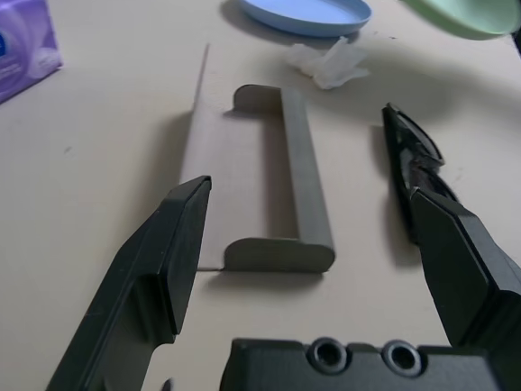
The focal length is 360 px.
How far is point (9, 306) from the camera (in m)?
0.16
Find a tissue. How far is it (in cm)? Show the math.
Position in the image: (333, 68)
Endpoints: (298, 69), (364, 58)
Apparent size = √((364 - 298)² + (69 - 58)²) = 67 px
Actual size ≈ 6.7 cm
Depth = focal length × actual size / apparent size = 360 × 6.7 / 67 = 36.0 cm
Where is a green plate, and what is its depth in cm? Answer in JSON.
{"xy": [475, 5], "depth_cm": 37.9}
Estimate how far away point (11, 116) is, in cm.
24.5
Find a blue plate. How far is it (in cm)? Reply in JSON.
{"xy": [297, 5], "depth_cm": 50.9}
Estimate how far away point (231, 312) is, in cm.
17.3
